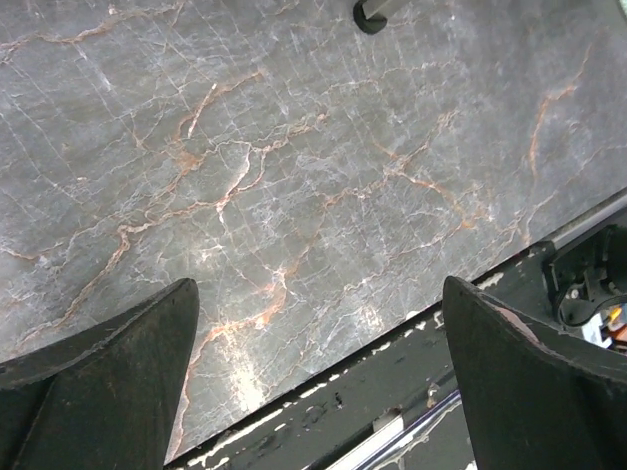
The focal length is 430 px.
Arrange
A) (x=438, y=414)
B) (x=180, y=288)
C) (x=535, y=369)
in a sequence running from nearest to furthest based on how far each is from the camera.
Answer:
(x=535, y=369) < (x=180, y=288) < (x=438, y=414)

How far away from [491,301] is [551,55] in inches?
14.75

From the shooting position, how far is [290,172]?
248 mm

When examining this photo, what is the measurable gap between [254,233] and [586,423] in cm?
18.7

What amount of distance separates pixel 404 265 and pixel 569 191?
0.710 feet

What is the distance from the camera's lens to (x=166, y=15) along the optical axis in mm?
217

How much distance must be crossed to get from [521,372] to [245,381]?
168 mm

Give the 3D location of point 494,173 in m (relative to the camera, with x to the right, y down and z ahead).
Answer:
(0.144, -0.049, 0.340)

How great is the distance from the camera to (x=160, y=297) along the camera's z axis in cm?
12.2

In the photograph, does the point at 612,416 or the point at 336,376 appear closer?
the point at 612,416

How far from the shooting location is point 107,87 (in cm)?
20.2

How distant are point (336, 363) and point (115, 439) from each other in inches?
7.15

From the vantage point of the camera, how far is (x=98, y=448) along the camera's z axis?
83 millimetres

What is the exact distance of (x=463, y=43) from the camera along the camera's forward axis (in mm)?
330

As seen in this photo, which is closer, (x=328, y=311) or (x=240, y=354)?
(x=240, y=354)

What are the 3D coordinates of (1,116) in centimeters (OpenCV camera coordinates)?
(-13.0, -4.9, 18.1)

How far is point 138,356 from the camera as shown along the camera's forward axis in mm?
101

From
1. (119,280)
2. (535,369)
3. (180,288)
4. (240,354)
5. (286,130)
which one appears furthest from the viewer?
(286,130)

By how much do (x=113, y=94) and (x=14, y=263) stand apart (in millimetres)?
86

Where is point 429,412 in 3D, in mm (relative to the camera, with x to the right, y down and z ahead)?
(79, 120, 289)

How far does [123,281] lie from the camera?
0.660 feet

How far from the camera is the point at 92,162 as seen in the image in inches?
7.77
